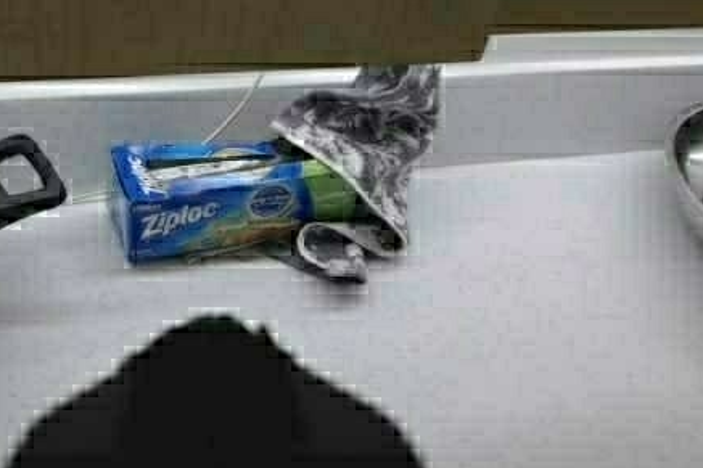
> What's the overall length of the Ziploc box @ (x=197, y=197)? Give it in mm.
186
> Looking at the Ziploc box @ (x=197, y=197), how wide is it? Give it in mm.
77
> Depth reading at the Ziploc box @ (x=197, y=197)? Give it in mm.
765
